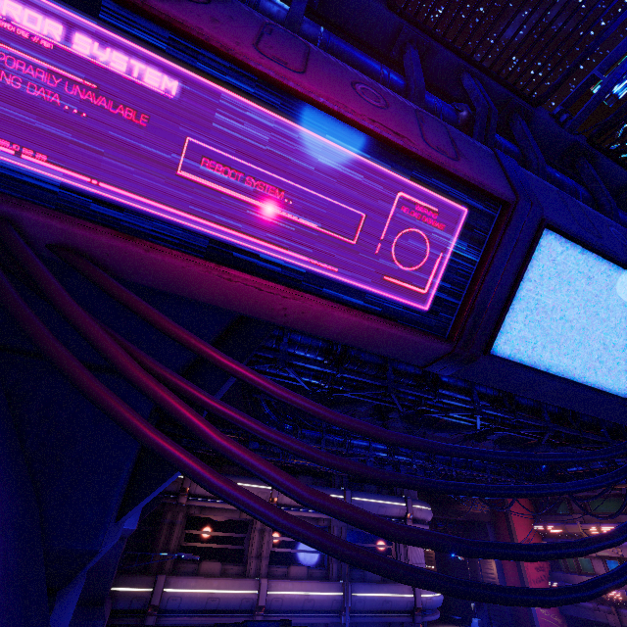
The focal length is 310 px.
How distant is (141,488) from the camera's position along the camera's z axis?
3.99 m

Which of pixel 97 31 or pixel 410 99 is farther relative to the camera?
pixel 410 99

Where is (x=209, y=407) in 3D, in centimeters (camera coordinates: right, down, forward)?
(-75, 67, 226)

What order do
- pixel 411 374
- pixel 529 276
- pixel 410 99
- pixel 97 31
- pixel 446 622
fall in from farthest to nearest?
1. pixel 446 622
2. pixel 411 374
3. pixel 410 99
4. pixel 529 276
5. pixel 97 31

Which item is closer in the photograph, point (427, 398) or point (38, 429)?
point (38, 429)

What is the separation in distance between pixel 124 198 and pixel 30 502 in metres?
2.43

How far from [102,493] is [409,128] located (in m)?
4.66

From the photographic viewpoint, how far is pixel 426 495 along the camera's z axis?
30.9m

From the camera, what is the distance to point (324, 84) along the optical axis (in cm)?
239

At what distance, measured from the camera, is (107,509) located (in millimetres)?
3260

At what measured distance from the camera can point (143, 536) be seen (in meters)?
16.3

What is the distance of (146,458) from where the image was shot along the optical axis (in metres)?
4.16

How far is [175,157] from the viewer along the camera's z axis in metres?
2.21

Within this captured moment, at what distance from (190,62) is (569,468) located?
28.9m

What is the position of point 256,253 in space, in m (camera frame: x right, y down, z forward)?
(-0.45, -0.48, 2.49)

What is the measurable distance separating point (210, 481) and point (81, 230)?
1.85m

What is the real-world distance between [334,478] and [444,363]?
68.8 ft

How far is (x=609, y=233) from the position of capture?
11.8ft

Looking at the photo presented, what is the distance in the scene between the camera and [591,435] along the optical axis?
8.80 meters

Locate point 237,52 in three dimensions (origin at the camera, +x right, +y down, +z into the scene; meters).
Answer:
(-0.51, -1.76, 2.12)

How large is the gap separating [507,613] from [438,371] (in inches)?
1654

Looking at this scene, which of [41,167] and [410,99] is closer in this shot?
[41,167]

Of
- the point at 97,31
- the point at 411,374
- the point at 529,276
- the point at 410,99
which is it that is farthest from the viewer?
the point at 411,374
